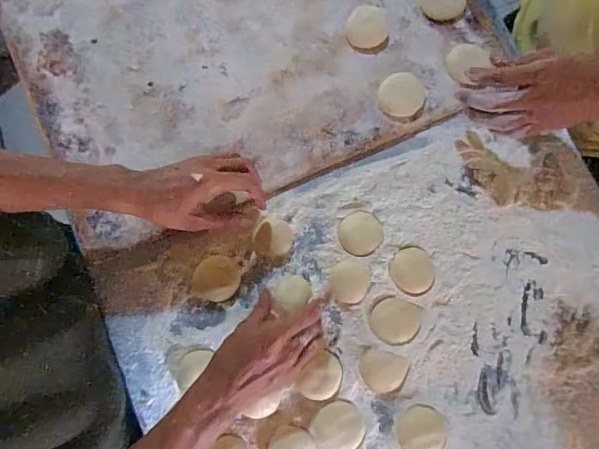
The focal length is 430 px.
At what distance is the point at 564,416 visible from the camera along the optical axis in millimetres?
505

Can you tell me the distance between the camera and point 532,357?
516 mm

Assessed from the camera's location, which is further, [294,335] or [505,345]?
[505,345]

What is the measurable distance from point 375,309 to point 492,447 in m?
0.21

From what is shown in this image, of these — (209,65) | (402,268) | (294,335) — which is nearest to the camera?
(294,335)

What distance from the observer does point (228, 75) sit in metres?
0.57

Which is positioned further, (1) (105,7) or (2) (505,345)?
(1) (105,7)

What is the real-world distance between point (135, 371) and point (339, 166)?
346 millimetres

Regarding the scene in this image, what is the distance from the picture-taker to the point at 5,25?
0.58 metres

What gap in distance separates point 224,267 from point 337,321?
0.15m

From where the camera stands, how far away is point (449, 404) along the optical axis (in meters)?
0.50

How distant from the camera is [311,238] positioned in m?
0.54

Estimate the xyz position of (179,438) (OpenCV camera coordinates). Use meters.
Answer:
(-0.111, 0.198, 0.404)

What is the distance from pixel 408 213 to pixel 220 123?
0.869ft

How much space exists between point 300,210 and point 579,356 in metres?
0.38

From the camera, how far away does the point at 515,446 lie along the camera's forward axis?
49.6 cm

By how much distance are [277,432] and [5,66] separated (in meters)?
1.64

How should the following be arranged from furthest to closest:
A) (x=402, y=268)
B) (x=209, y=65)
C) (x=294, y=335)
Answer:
1. (x=209, y=65)
2. (x=402, y=268)
3. (x=294, y=335)

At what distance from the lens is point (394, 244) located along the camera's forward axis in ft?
1.70

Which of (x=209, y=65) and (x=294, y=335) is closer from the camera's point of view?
(x=294, y=335)

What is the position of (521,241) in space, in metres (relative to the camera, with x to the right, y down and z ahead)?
(0.280, 0.021, 0.536)

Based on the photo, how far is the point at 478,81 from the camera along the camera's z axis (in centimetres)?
48.7

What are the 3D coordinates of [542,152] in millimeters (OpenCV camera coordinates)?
(316, -94, 552)
